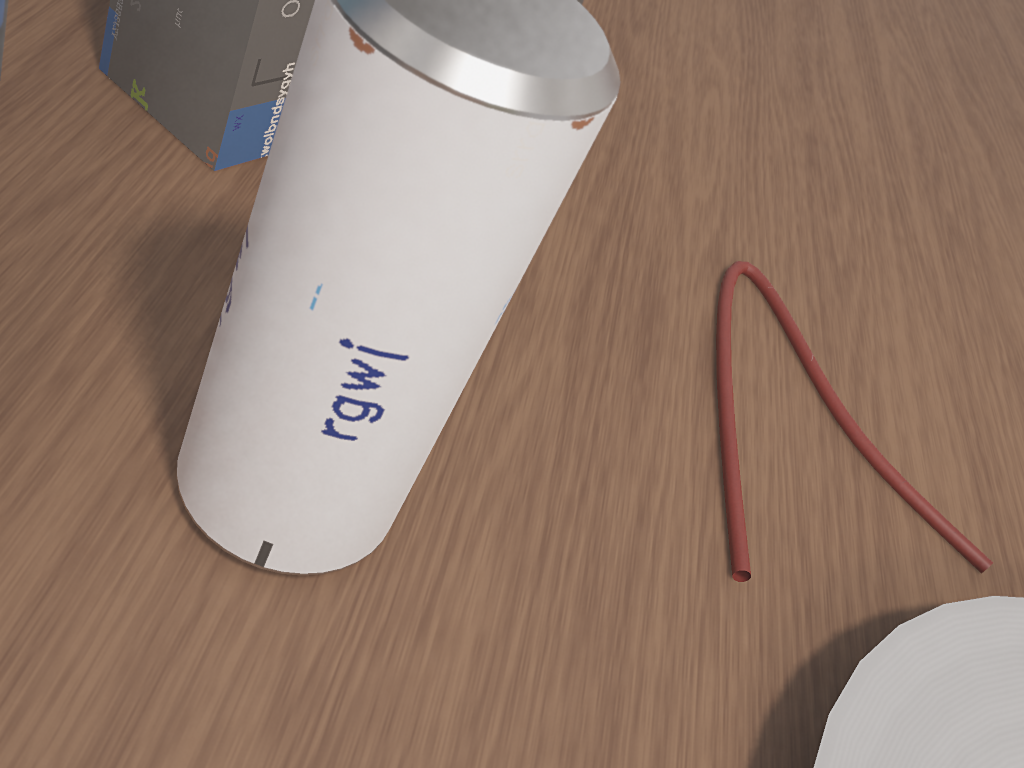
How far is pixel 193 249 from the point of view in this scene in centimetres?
31.4

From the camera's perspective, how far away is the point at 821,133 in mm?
566

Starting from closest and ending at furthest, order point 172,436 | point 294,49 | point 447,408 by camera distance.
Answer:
point 447,408
point 172,436
point 294,49

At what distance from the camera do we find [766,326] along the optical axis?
0.41 metres

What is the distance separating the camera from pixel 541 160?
6.97 inches

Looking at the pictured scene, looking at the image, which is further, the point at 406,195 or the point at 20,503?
the point at 20,503

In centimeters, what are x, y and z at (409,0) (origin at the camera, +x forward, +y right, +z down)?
(16.9, -1.6, -6.0)

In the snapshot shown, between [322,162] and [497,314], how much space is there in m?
0.05

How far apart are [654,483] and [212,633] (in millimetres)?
141

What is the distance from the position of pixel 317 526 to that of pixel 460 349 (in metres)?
0.06

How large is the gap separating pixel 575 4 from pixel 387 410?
0.272ft

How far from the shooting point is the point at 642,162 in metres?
0.46

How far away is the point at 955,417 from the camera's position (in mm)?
418

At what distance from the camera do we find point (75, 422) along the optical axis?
0.26 metres

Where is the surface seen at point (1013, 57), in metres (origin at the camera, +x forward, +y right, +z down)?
(0.826, 0.380, -0.248)

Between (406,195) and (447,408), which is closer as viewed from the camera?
(406,195)

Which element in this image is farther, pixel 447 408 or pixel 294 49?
pixel 294 49

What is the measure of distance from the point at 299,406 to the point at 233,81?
15.2cm

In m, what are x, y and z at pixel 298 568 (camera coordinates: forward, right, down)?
(0.244, -0.048, 0.041)

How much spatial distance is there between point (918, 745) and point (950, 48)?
63.7 cm

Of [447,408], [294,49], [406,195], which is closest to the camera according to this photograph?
[406,195]

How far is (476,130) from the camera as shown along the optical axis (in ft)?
0.55

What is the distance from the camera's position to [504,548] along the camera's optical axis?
0.922 feet
